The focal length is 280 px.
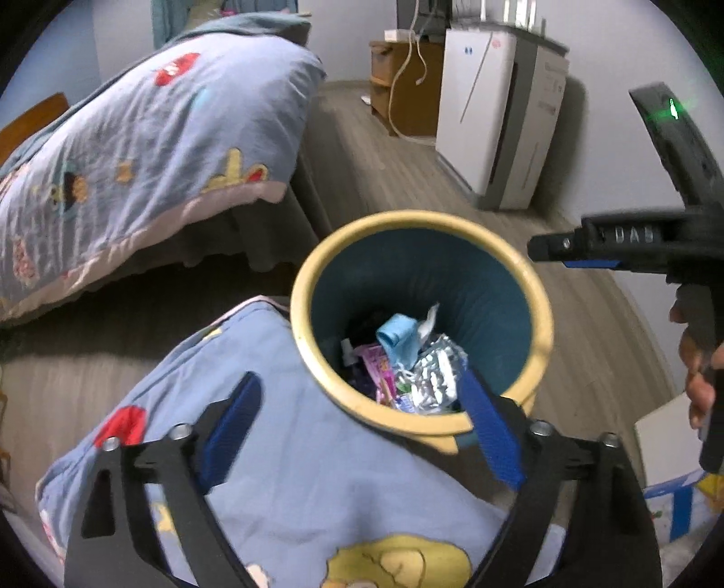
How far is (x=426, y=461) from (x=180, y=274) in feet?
2.36

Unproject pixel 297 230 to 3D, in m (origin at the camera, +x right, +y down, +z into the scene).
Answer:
(-0.108, -0.114, 0.450)

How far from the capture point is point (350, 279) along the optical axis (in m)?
0.35

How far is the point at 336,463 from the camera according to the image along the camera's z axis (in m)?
0.19

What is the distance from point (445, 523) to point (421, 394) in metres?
0.22

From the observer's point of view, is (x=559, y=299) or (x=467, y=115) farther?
(x=467, y=115)

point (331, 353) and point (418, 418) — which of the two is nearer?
point (418, 418)

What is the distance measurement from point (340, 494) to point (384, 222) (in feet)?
0.95

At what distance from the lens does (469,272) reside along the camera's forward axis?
350 mm

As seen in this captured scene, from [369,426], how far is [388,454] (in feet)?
0.09

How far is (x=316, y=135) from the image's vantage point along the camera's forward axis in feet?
3.97

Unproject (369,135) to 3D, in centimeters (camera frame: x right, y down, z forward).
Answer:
(3.8, -79.0, 118.7)

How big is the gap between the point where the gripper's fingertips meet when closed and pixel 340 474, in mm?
117

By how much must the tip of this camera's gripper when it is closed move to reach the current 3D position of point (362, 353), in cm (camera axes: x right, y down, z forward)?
(0.1, 4.0, 25.2)

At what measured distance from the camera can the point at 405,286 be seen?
0.40 meters

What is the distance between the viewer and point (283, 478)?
0.599 ft

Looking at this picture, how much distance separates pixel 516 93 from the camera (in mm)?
486

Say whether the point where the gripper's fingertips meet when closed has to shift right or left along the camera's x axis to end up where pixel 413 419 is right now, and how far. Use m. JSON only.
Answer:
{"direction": "right", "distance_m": 0.037}

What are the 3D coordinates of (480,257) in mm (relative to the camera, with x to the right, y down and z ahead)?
(147, -52, 323)

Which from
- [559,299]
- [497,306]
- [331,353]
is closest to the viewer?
[497,306]

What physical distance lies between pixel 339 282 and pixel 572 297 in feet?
2.07

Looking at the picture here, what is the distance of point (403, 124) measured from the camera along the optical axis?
3.683 feet

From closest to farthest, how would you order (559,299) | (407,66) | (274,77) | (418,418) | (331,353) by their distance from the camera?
(418,418)
(274,77)
(331,353)
(559,299)
(407,66)

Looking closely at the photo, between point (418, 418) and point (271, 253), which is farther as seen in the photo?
point (271, 253)

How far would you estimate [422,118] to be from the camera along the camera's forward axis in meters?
1.09

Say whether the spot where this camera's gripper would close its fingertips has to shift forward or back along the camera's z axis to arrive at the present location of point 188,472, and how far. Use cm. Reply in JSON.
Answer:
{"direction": "back", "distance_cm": 8.0}

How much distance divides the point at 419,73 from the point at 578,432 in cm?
135.6
